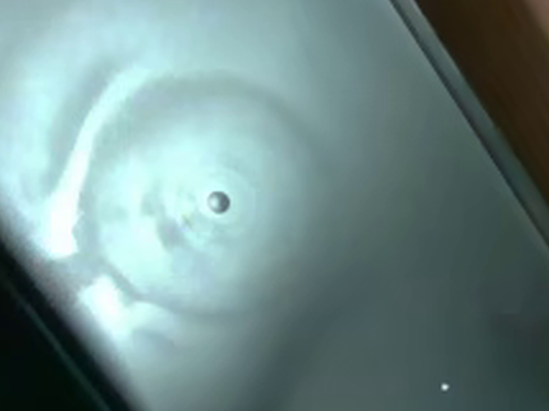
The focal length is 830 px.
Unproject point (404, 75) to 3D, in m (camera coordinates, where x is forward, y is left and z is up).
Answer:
(0.251, -0.040, 0.040)

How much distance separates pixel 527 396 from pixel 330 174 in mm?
101

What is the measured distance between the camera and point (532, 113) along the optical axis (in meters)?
0.252

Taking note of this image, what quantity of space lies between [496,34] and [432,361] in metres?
0.111

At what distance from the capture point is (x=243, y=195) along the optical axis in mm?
274

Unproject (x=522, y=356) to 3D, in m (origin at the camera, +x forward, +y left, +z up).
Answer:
(0.277, -0.082, -0.049)

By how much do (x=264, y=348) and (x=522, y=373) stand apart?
87mm

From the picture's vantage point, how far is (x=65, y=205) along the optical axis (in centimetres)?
28.7

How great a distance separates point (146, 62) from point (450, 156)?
101mm

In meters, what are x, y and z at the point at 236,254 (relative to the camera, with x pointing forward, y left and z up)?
(0.282, 0.013, -0.016)

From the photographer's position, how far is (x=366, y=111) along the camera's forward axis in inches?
10.13

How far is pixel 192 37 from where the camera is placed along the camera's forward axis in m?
0.259

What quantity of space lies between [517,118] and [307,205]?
0.236 feet

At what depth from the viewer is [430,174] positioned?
0.855ft

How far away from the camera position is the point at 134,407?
31.1 cm

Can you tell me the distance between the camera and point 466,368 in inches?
11.12

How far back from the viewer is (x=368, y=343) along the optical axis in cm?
28.5

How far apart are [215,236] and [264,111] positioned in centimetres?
4.7
